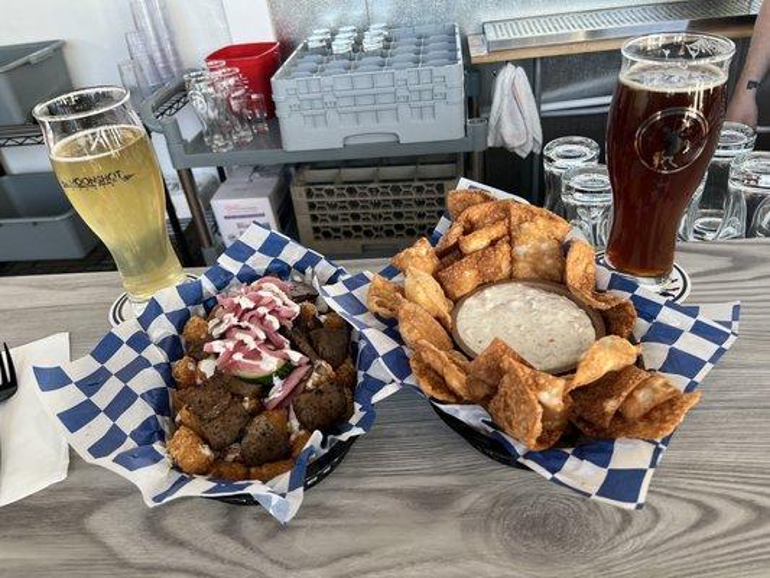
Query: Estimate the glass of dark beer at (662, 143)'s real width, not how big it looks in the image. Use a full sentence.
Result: The width across the glass of dark beer at (662, 143) works out to 0.088 m.
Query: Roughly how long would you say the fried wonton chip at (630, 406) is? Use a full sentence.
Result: A ruler laid along the fried wonton chip at (630, 406) would read about 0.084 m.
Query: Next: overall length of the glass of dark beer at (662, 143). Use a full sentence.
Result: The estimate for the length of the glass of dark beer at (662, 143) is 0.205 m.
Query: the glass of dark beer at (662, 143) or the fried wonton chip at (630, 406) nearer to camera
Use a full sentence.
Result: Of the two, the glass of dark beer at (662, 143) and the fried wonton chip at (630, 406), the one nearest the camera is the fried wonton chip.
